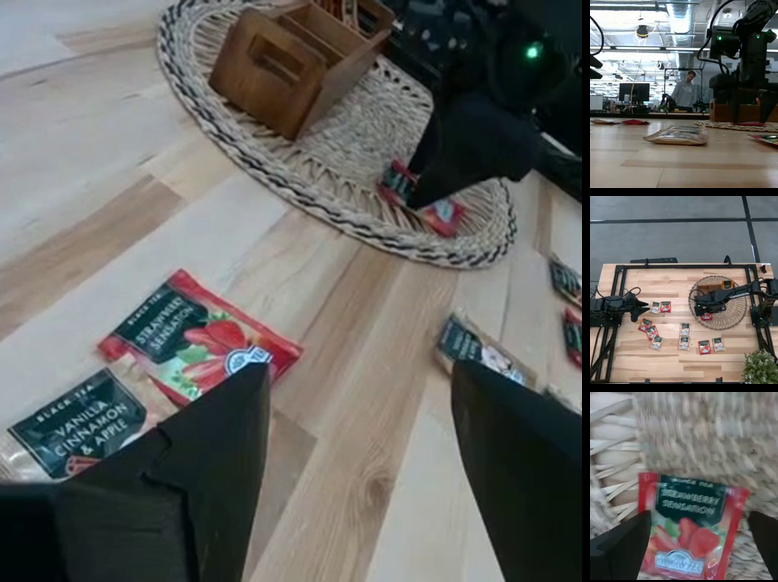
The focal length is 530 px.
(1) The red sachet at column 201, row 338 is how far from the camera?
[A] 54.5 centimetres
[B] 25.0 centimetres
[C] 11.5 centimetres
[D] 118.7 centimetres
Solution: [B]
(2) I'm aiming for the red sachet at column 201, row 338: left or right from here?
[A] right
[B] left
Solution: [B]
